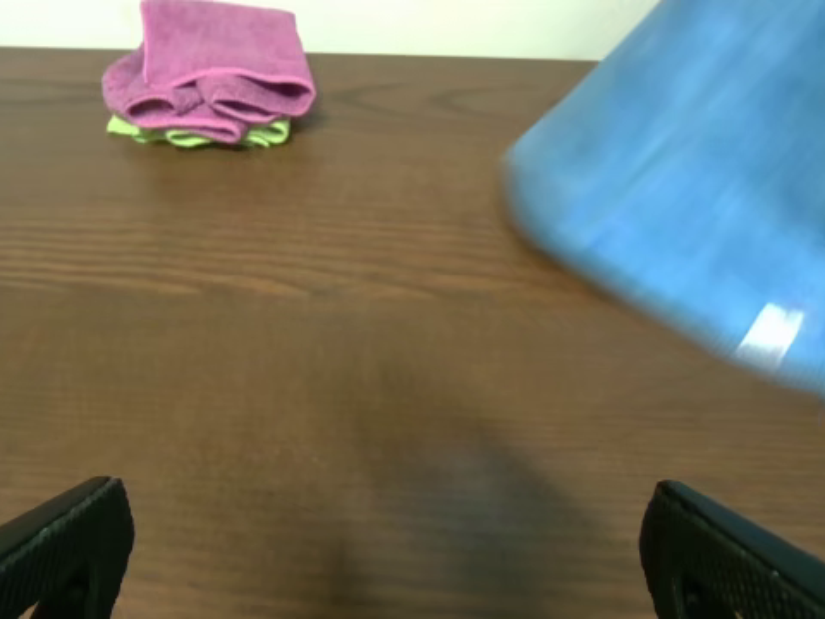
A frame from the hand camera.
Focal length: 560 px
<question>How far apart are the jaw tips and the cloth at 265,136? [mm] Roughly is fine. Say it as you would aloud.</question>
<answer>Three hundred seventy-eight millimetres.</answer>
